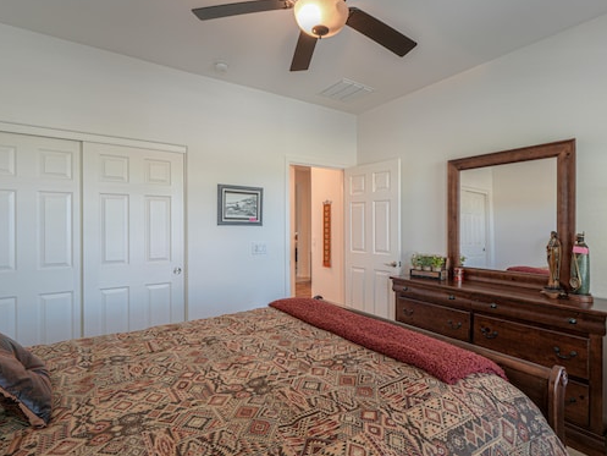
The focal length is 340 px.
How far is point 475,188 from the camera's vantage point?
120 inches

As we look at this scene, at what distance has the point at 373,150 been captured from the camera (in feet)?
13.7

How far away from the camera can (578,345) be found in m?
1.97

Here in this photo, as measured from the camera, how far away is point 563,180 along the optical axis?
2373mm

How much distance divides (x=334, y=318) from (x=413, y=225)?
2059mm

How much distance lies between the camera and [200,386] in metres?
1.28

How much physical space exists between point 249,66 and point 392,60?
1.31m

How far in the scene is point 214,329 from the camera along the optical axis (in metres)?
1.98

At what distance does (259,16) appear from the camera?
2403 millimetres

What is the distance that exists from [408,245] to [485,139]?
1.33 metres

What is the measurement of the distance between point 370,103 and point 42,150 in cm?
322

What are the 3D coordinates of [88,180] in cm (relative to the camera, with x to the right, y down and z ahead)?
(-178, -40, 293)

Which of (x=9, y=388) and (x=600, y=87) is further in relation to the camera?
(x=600, y=87)

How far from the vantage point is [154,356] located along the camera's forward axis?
63.1 inches

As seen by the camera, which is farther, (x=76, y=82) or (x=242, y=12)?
(x=76, y=82)

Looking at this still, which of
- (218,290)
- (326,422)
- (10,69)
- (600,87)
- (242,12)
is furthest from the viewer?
(218,290)

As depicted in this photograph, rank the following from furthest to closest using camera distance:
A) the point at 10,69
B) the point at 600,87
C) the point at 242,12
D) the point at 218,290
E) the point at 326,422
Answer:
the point at 218,290 → the point at 10,69 → the point at 600,87 → the point at 242,12 → the point at 326,422

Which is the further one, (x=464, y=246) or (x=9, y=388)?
(x=464, y=246)

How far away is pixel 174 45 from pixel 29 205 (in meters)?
1.69

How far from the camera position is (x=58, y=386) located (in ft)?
4.32

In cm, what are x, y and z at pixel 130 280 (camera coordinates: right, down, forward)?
(-152, 46, 309)

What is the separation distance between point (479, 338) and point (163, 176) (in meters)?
3.05

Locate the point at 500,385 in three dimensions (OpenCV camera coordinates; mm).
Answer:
(778, 622, 1282)
